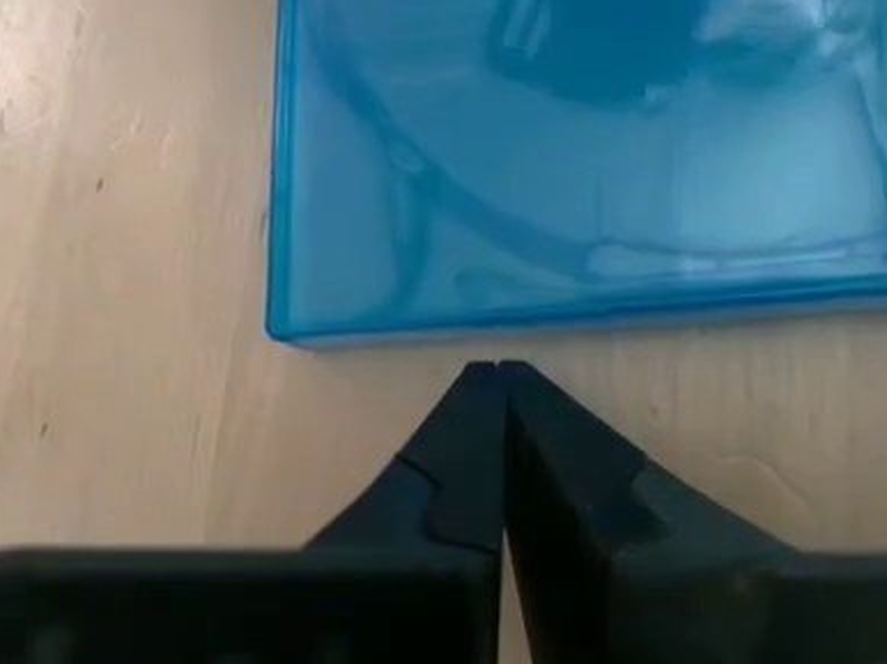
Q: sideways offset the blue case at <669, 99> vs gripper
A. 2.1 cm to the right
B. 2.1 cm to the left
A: A
